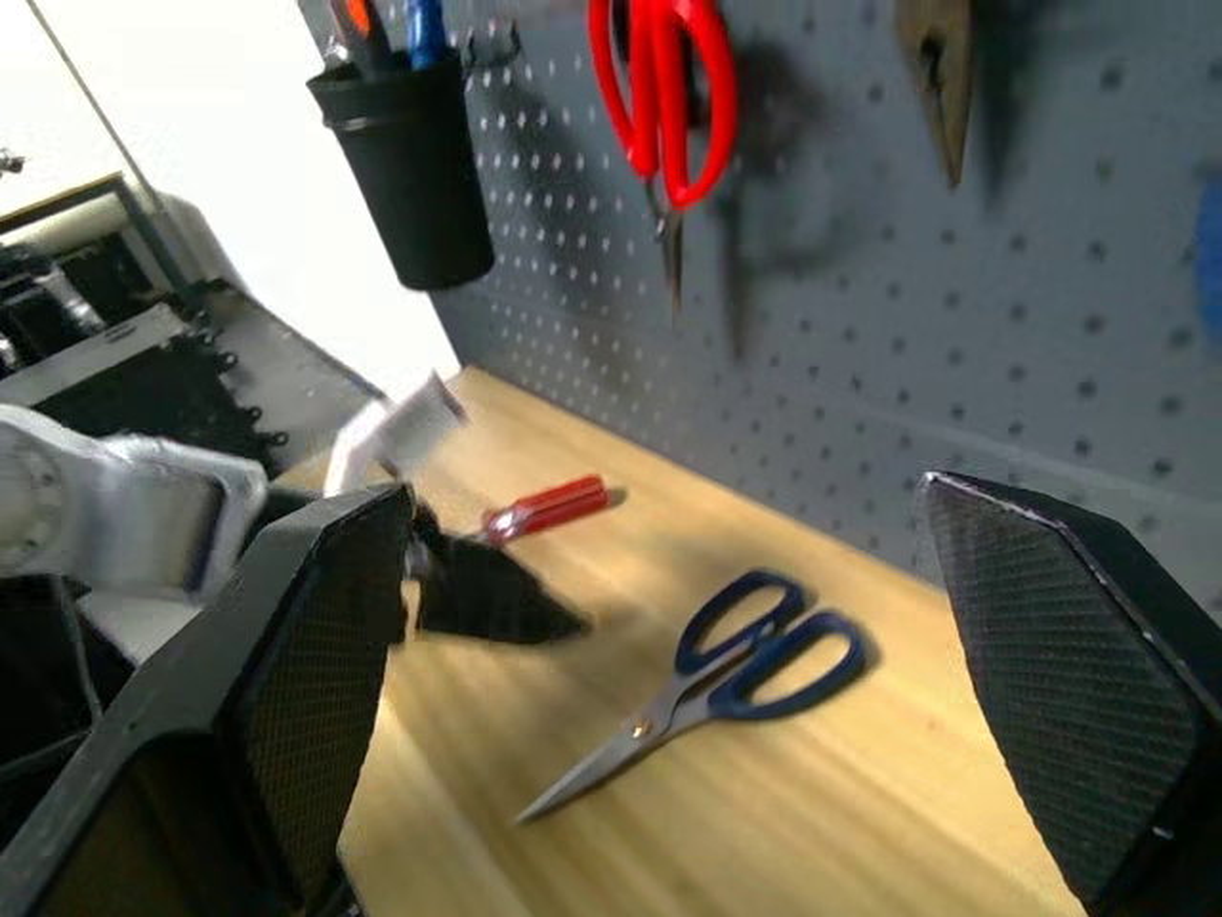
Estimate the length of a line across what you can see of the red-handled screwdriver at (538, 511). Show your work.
Real size ≈ 9.0 cm
Opposite edges: (482, 531), (607, 488)
Size in pixels = √((607 - 482)² + (531 - 488)²) = 132 px
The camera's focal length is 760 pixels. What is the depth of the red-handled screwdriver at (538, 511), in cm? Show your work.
Distance from the camera = focal length · real size / size in pixels = 760 · 9.0 / 132 = 51.8 cm
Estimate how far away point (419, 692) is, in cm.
41.8
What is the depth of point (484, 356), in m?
0.724
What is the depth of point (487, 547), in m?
0.377
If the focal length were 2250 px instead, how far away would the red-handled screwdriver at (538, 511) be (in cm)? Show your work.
Distance from the camera = focal length · real size / size in pixels = 2250 · 9.0 / 132 = 153.4 cm
